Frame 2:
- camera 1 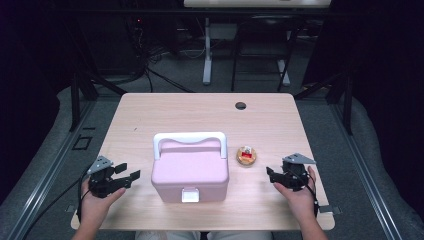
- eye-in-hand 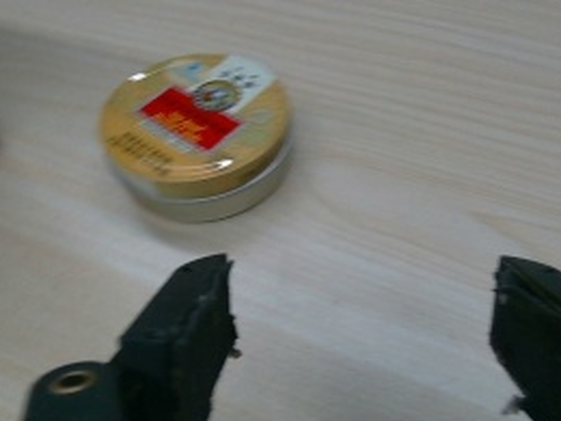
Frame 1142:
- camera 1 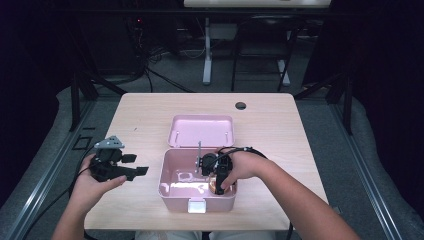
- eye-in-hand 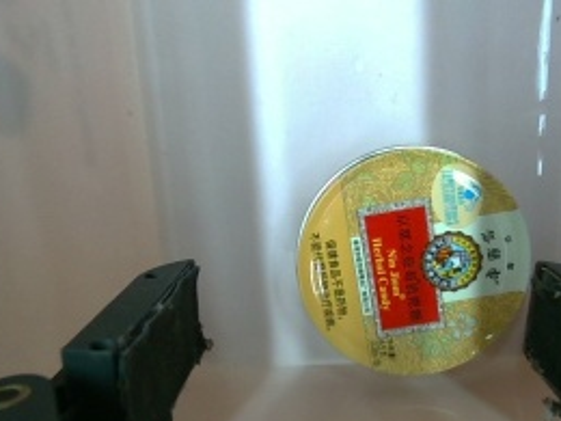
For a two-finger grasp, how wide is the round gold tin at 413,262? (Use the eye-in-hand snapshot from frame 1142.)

6.8 centimetres

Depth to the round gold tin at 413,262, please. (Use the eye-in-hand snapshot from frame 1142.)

13.8 centimetres

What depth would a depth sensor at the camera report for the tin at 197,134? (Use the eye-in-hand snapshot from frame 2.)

16.6 centimetres

